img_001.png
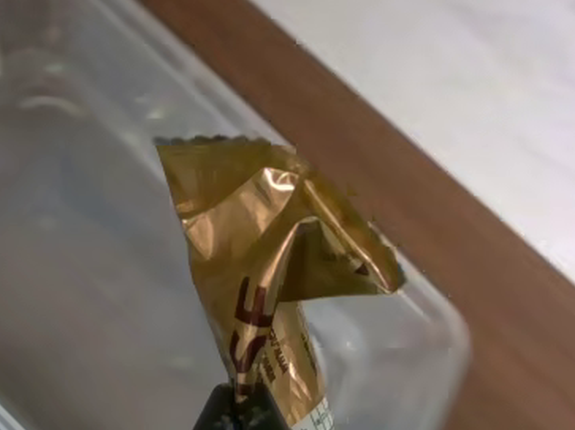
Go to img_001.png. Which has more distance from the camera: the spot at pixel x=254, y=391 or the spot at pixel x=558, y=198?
spot at pixel x=558, y=198
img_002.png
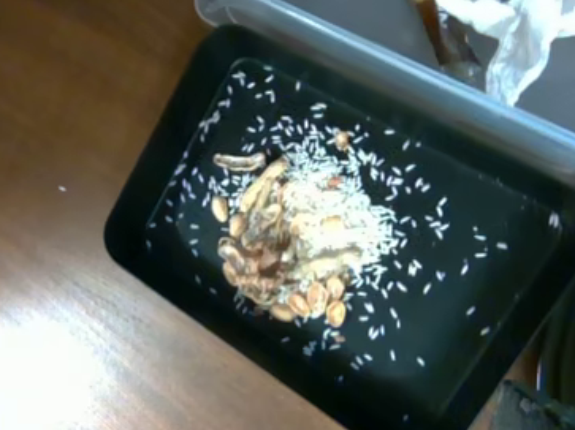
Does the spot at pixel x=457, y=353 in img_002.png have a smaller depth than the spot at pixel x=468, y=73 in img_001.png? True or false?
True.
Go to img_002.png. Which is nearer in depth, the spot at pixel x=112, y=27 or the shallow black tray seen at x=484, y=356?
shallow black tray seen at x=484, y=356
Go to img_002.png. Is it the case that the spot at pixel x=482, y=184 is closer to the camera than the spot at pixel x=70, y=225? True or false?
True.
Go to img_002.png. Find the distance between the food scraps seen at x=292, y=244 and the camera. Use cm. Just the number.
36.3
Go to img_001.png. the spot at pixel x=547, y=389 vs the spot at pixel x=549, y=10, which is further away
spot at pixel x=547, y=389
